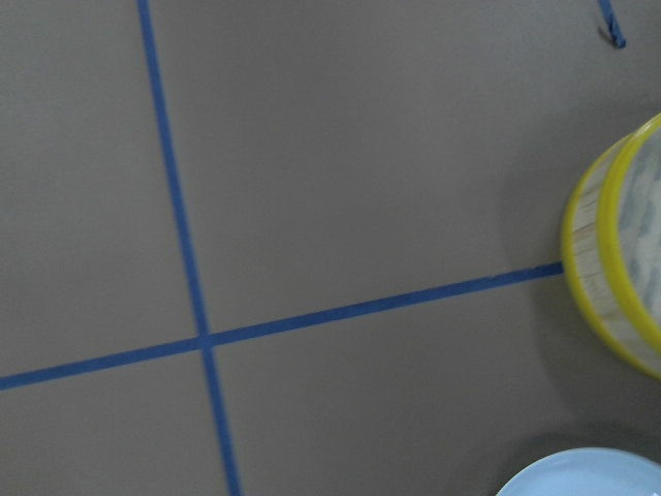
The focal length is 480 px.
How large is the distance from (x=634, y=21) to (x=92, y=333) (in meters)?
0.522

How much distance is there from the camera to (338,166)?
395 millimetres

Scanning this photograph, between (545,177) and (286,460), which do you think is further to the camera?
(545,177)

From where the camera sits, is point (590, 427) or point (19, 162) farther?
point (19, 162)

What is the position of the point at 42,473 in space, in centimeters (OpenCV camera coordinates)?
(-21.7, 16.9, 35.9)

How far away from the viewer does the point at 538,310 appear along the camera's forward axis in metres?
0.371

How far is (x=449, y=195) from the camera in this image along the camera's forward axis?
0.388 meters

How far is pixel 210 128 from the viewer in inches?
15.83

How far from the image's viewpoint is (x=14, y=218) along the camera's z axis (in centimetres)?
39.3

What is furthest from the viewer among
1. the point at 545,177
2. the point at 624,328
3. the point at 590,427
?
the point at 545,177

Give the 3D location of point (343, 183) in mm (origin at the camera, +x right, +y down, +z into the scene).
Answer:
(11, -55, 392)

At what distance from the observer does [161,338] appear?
0.374 meters

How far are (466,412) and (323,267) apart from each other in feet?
0.506

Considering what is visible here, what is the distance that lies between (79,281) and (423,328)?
0.904ft

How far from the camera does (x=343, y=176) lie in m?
0.393

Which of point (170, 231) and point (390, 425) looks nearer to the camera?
point (390, 425)

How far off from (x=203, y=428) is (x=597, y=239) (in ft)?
1.027

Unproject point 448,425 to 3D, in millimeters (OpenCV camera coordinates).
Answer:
(89, 131, 359)

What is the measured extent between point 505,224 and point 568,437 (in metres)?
0.166

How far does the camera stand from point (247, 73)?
410 mm

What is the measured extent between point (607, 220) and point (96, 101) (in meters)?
0.408

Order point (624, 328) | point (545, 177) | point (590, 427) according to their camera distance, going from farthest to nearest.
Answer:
point (545, 177) > point (590, 427) > point (624, 328)

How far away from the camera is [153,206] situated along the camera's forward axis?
39.2 cm
